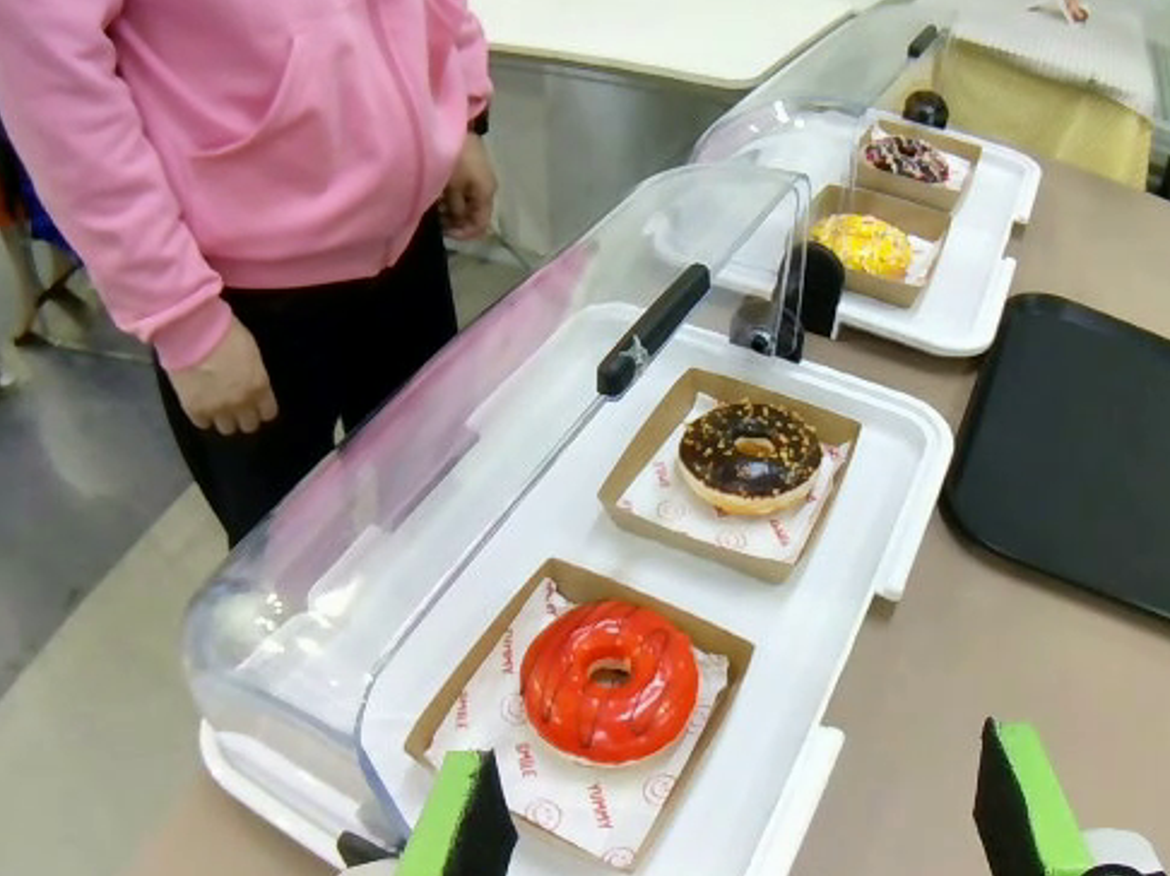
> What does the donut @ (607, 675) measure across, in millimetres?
The donut @ (607, 675): about 91 millimetres.
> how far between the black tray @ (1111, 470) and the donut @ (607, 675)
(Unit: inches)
It's about 16.6 inches.
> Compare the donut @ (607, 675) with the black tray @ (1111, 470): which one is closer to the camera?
The donut is closer to the camera.
